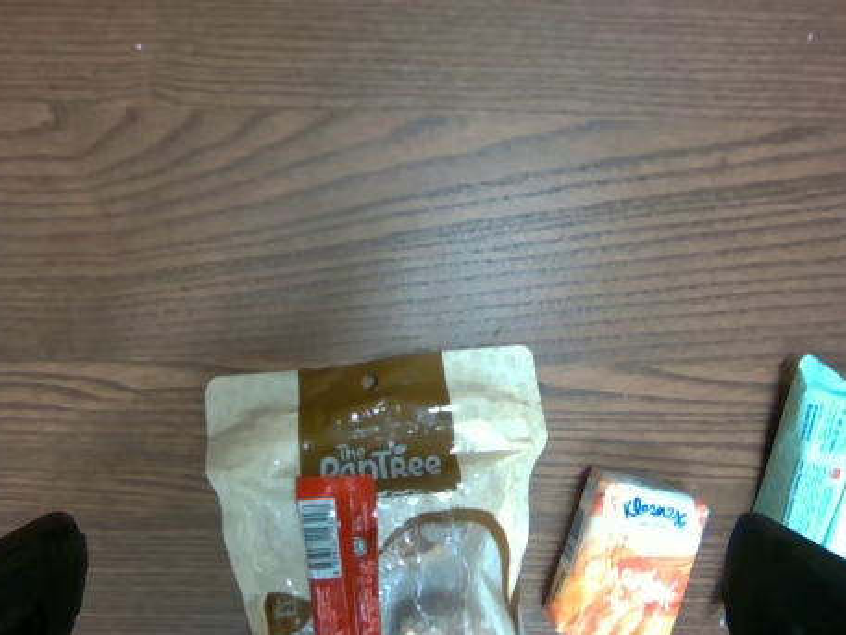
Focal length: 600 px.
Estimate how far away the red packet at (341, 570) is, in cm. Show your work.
Physical size: about 2.8 cm
Opposite edges: (309, 572), (376, 569)
Apparent size = sqrt((376 - 309)^2 + (572 - 569)^2) = 67 px
Depth = focal length * physical size / apparent size = 600 * 2.8 / 67 = 25.1 cm
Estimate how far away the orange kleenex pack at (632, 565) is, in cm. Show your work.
Physical size: about 5.5 cm
Opposite edges: (565, 545), (687, 583)
Apparent size = sqrt((687 - 565)^2 + (583 - 545)^2) = 128 px
Depth = focal length * physical size / apparent size = 600 * 5.5 / 128 = 25.8 cm
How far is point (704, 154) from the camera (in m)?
0.29
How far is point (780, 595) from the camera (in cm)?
7.5
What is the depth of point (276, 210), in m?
0.29
